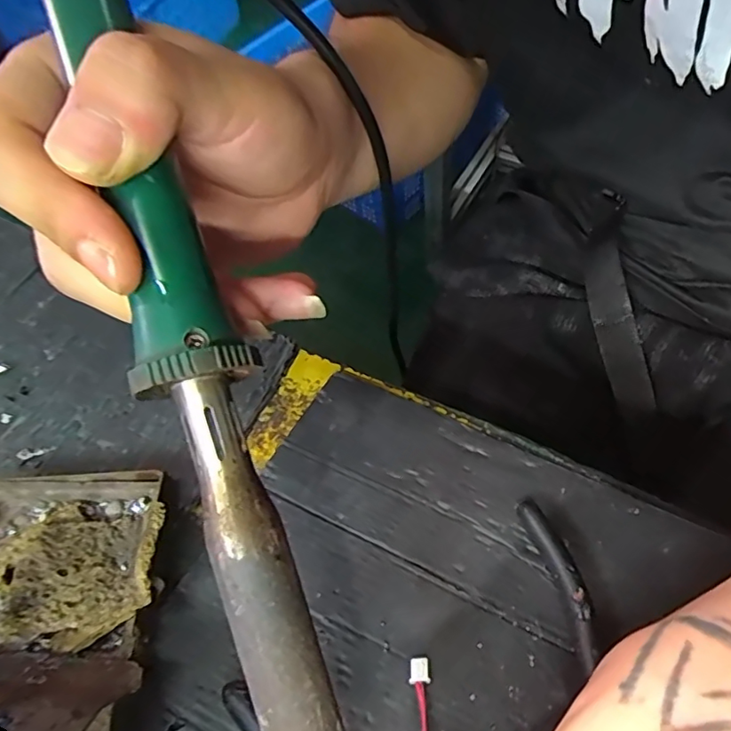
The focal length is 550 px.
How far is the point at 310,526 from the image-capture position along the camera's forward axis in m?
0.223

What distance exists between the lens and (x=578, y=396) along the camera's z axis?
1.069ft

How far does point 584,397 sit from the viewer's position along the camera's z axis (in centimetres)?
32.5

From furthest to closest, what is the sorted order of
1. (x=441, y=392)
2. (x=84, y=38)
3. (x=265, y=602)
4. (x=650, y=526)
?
1. (x=441, y=392)
2. (x=650, y=526)
3. (x=84, y=38)
4. (x=265, y=602)

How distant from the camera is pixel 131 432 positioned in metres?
0.259

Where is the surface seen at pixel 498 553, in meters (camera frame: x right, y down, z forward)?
(0.054, 0.076, 0.206)

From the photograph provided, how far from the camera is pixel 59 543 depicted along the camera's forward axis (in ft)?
0.700

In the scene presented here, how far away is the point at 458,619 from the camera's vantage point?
195 mm

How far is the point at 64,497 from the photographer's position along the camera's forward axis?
23.3cm

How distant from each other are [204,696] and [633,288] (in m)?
0.306

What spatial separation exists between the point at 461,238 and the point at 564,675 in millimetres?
308

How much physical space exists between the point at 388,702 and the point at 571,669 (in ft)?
0.219

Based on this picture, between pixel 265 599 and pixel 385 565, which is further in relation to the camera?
pixel 385 565

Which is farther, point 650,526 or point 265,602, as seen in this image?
point 650,526

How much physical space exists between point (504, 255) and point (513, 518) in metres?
0.224

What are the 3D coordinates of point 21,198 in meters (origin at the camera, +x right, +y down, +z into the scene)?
(-0.080, -0.038, 0.147)

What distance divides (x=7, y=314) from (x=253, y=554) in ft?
0.735

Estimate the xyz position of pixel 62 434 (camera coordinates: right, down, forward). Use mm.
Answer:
(-131, 33, 261)

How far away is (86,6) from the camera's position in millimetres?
163

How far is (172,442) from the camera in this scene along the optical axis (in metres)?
0.254

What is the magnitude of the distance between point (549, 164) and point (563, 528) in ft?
0.987

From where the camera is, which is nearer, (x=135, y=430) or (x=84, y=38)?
(x=84, y=38)

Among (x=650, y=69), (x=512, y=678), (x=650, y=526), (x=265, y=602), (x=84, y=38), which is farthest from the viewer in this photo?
(x=650, y=69)
